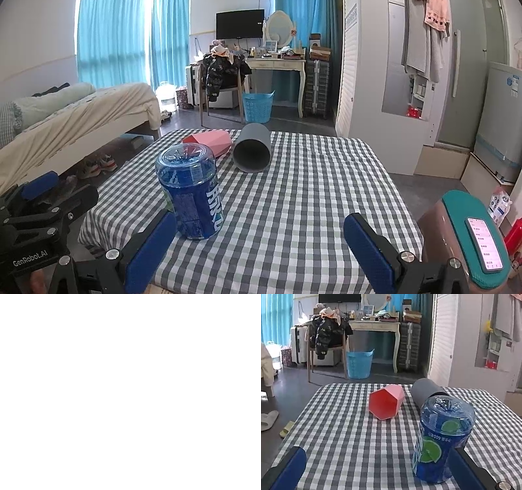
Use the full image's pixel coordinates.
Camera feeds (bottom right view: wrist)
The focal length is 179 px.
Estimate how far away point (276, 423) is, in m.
1.195
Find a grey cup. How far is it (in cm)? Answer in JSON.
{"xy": [425, 390], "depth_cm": 38.2}
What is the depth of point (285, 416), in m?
1.304
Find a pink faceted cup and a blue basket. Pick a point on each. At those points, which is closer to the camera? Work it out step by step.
Pink faceted cup: pixel (385, 403), depth ≈ 36.4 cm
Blue basket: pixel (359, 364), depth ≈ 209.5 cm
Comparison: 36.4 < 209.5
Answer: pink faceted cup
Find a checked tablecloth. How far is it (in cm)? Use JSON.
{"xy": [360, 455], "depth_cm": 27.5}
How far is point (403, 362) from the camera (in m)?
2.457
